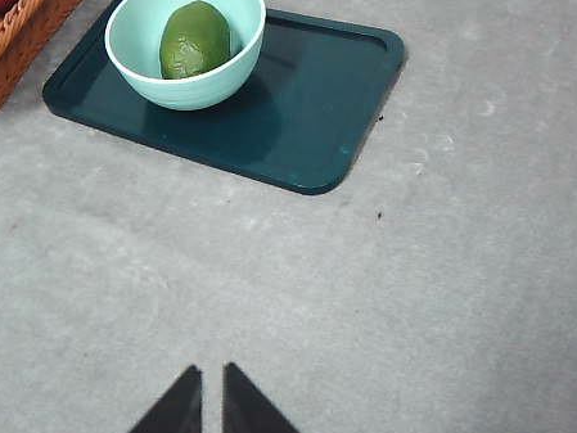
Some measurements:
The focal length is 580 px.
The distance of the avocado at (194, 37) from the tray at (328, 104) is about 0.112 meters.
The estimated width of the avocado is 0.051 meters.
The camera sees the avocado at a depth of 0.424 meters.
